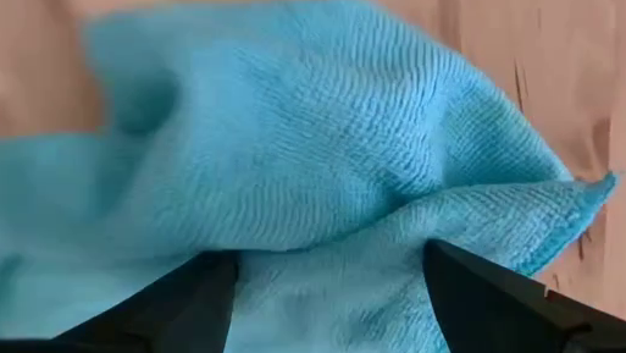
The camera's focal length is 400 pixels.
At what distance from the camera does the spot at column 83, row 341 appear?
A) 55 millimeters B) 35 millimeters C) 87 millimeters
A
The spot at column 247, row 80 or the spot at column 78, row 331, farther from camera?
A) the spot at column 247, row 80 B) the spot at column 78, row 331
A
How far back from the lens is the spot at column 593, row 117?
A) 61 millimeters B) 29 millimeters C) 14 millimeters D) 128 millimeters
D
